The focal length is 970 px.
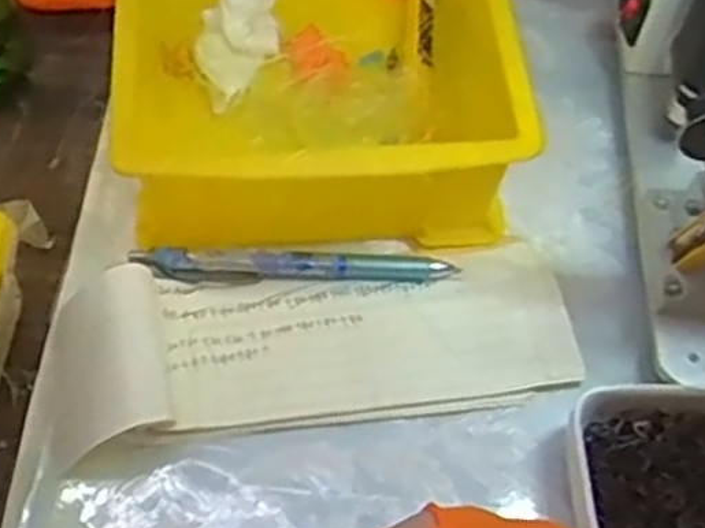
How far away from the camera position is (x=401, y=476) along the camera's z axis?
39.9 cm

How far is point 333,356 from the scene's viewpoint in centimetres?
41.9

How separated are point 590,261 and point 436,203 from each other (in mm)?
76

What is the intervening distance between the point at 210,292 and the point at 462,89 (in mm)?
162

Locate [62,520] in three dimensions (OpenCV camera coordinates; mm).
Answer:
(-116, 103, 374)

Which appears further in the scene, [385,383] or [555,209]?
[555,209]

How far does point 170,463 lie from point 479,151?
17.9 centimetres

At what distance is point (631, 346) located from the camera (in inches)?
17.14

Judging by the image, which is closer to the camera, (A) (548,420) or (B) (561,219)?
(A) (548,420)

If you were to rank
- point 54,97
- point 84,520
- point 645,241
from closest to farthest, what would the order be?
point 84,520 → point 645,241 → point 54,97

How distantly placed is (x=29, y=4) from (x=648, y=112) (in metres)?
0.329

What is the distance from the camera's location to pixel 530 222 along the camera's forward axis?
46.6cm

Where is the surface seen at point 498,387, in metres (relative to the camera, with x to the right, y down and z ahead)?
(0.062, 0.053, 0.414)

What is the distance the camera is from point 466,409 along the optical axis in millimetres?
411

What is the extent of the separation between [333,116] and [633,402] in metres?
0.191

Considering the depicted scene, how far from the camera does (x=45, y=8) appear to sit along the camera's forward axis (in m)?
0.523

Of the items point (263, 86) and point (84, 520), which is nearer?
point (84, 520)

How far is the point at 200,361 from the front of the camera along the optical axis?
414 mm

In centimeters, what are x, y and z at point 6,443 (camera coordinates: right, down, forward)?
(-14.5, 7.6, 39.3)

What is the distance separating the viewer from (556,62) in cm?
52.5

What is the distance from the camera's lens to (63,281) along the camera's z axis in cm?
43.8

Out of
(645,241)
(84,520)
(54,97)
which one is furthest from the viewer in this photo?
(54,97)

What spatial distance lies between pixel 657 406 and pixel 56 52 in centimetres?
35.2
